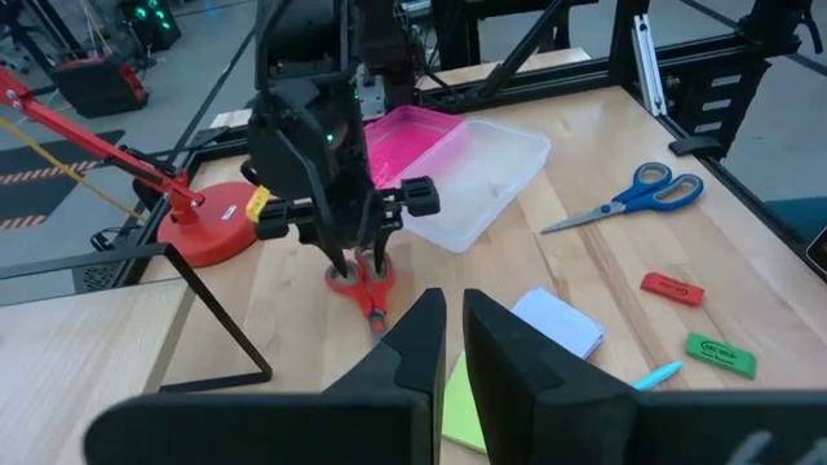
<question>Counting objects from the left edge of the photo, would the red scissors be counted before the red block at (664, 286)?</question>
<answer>Yes.</answer>
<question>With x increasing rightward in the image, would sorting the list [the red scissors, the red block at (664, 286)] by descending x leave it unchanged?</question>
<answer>No.</answer>
